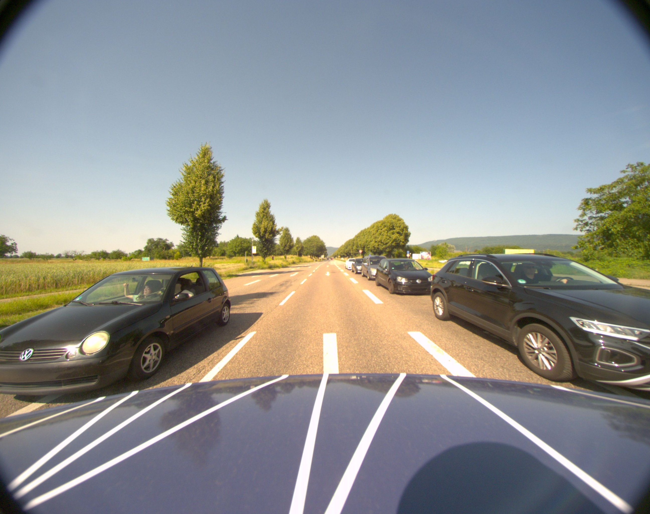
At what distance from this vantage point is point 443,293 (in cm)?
513

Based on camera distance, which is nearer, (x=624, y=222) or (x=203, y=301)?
(x=203, y=301)

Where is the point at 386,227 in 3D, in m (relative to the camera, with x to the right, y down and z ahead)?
(20.18, -10.96, 77.05)

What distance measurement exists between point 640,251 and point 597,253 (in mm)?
2407

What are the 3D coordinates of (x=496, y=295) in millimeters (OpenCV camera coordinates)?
(2573, 540, 3444)

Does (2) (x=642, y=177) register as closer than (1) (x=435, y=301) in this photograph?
No

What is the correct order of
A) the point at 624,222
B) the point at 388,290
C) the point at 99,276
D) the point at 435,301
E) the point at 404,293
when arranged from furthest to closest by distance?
the point at 624,222 > the point at 99,276 > the point at 388,290 > the point at 404,293 > the point at 435,301

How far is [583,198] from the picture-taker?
83.6 feet

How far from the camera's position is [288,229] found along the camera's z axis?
59579 mm

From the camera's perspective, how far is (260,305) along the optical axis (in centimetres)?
840

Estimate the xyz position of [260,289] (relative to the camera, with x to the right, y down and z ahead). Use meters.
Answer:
(-3.55, 1.62, 12.33)

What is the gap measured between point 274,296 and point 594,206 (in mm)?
33046

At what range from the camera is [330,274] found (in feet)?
70.2

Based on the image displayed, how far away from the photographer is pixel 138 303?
4324 mm

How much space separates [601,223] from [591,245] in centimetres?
241

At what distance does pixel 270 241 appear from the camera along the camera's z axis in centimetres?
3822

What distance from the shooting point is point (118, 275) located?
17536 millimetres

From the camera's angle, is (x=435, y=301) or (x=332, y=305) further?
(x=332, y=305)

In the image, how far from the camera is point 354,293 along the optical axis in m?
10.4

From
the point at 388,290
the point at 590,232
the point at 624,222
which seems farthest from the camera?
the point at 590,232

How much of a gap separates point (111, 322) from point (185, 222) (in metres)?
17.1

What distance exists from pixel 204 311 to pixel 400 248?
78320 mm

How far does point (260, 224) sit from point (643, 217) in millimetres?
43698
